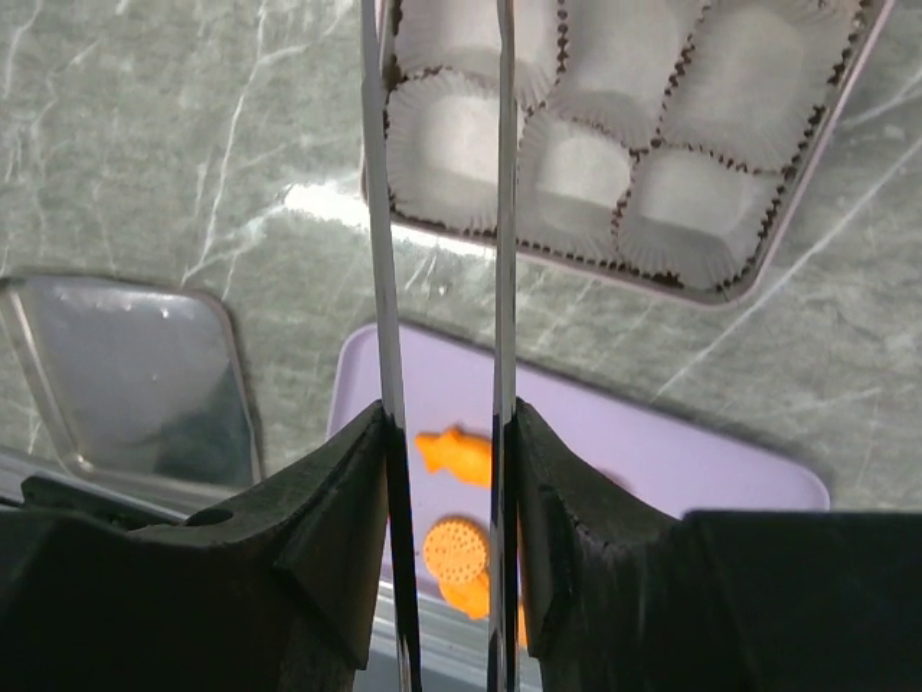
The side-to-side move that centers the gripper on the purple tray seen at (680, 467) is 13.3cm right.
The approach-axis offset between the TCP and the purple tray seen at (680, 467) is 8.3cm.
